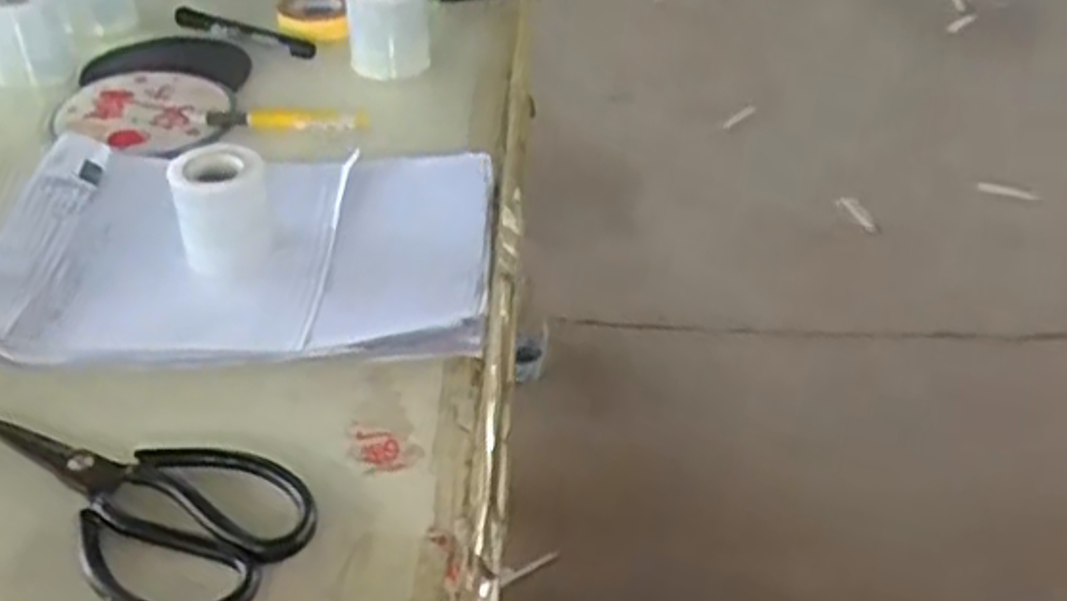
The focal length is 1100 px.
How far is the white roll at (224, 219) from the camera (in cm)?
69.6
